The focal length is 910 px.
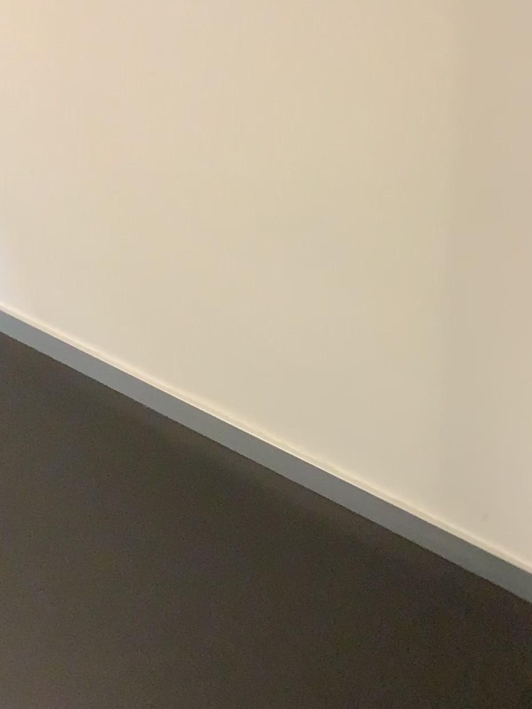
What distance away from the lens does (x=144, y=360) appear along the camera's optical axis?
1.75m

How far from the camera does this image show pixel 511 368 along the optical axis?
1153mm

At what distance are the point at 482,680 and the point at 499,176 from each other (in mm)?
786

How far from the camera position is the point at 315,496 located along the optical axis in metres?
1.62

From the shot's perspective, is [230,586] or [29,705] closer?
[29,705]

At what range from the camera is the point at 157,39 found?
1.20m

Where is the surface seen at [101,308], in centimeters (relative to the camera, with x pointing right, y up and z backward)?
(-31, 9, -173)

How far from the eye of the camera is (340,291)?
128 cm

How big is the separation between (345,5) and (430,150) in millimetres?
179

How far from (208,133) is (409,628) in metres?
0.82

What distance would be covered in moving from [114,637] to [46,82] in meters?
0.88

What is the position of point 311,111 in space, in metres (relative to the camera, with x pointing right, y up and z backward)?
(0.06, 0.29, -1.11)

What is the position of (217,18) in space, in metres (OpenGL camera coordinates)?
(-0.06, 0.40, -1.11)

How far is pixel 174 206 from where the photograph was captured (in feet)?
4.60

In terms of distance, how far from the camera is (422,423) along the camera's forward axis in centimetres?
134

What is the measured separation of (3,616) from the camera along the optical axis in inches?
60.5

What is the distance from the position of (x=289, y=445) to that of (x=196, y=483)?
0.21 metres

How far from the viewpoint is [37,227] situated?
1705 millimetres

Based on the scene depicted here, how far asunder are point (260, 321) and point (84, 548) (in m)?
0.54
